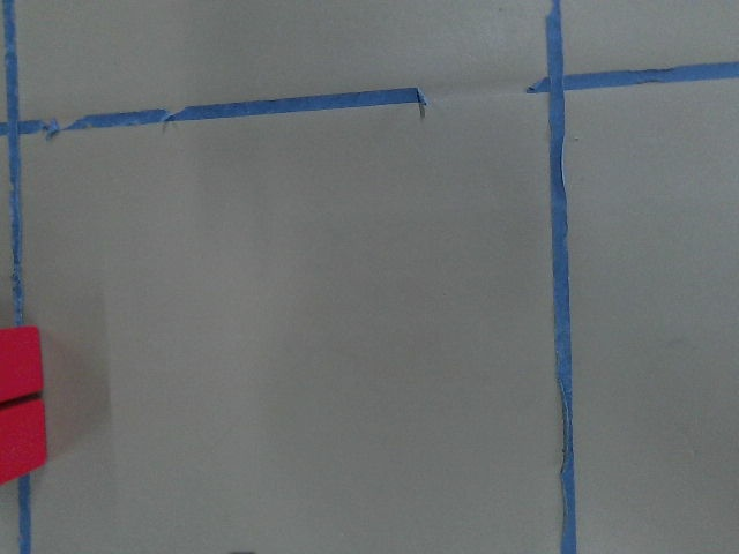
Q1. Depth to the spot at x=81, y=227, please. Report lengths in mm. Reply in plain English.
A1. 397 millimetres or so.

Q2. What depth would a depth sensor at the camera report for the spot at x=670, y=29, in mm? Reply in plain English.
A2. 341 millimetres or so.

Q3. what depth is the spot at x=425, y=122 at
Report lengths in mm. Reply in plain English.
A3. Close to 363 millimetres.

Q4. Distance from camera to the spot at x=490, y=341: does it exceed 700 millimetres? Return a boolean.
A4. false

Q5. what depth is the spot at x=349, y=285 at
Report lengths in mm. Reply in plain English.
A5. Approximately 370 millimetres.

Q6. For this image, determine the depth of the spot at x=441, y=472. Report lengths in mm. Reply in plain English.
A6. Maybe 362 millimetres.

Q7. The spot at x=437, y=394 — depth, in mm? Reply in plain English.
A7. About 362 millimetres.

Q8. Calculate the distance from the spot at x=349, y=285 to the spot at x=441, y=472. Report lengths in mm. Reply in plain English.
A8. The distance is about 142 millimetres.

